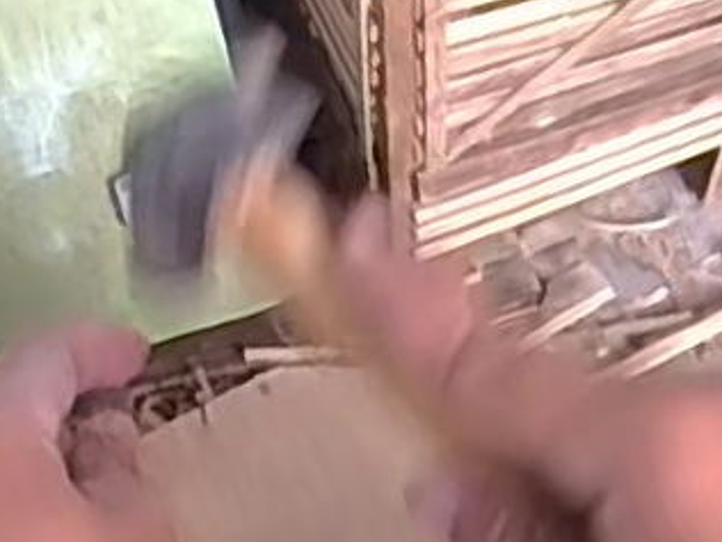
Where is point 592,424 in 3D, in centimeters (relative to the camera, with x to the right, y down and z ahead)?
(4.4, 2.9, 25.3)

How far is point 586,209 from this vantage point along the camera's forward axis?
1034 mm

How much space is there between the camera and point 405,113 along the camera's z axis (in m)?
0.81

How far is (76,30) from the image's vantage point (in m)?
0.85

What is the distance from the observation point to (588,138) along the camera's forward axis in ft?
2.86

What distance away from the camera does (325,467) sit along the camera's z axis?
382 mm

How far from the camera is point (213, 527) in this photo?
0.37 metres

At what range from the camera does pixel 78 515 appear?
31.4 cm

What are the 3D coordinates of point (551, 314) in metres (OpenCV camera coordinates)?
(0.140, 0.031, 0.972)

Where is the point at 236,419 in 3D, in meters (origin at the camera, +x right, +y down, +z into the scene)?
(-0.036, 0.043, 0.394)

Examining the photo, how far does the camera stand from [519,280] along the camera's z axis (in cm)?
99.4

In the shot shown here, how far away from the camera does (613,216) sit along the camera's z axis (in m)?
1.03
